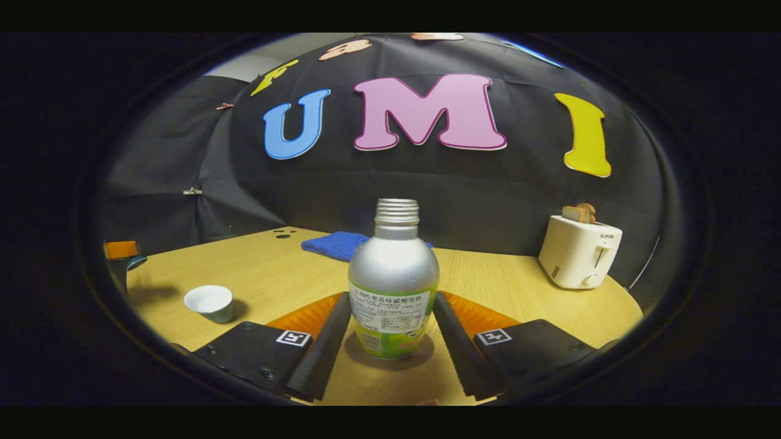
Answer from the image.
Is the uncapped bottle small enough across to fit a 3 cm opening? No.
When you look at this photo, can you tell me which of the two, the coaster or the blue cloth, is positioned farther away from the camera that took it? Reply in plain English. That would be the blue cloth.
